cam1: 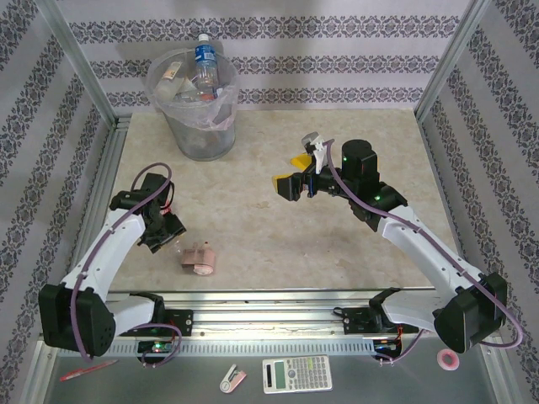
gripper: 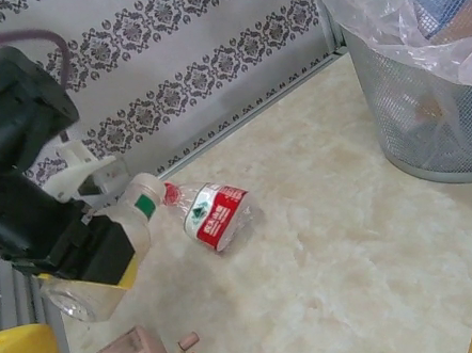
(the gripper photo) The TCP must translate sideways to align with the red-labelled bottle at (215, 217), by 5.6 cm to the left.
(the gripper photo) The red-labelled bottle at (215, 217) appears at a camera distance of 51.6 cm.
